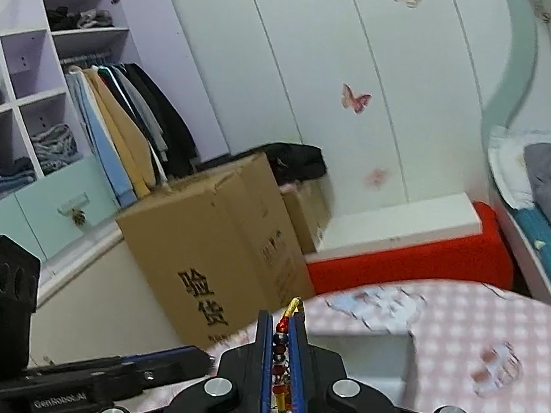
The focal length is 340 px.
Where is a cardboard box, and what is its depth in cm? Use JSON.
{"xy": [212, 242], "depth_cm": 92.9}
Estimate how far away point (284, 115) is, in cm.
141.2
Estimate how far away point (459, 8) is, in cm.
95.8
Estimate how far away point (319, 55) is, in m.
1.241
